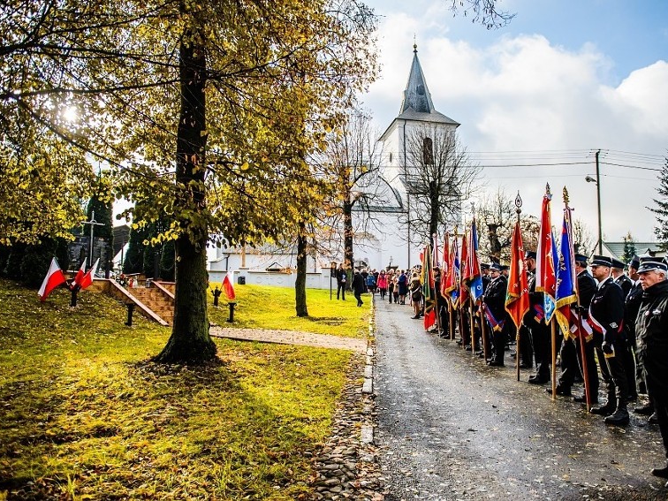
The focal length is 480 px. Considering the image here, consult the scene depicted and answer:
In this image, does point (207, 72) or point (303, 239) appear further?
point (303, 239)

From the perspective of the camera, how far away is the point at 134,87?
5293 mm

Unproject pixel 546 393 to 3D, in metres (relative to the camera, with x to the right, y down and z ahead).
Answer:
(3.51, 2.37, 7.87)

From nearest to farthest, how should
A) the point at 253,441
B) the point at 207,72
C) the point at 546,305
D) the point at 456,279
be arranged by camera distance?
1. the point at 253,441
2. the point at 207,72
3. the point at 546,305
4. the point at 456,279

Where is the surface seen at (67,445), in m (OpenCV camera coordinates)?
(-2.70, 1.98, 5.00)

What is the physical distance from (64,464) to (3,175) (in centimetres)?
550

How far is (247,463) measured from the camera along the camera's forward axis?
4.74 metres

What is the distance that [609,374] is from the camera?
6.58 m

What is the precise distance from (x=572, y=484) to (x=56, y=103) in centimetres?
667

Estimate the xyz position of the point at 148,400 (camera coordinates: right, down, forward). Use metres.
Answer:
(-2.52, 2.05, 6.69)

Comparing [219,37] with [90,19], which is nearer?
[90,19]

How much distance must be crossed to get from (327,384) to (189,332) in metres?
2.88

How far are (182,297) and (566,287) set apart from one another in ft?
22.3

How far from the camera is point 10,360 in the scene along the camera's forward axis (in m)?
9.07

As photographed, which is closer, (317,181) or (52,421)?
(52,421)

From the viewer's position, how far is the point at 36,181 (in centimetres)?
802

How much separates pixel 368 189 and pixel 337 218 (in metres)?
36.9

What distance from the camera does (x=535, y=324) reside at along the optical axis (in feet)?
31.5

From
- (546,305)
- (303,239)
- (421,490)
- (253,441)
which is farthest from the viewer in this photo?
(303,239)

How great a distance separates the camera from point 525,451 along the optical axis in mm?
5165

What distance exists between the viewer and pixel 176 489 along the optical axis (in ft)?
13.7

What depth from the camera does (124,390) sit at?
7.05 m

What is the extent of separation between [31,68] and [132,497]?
5.30 m
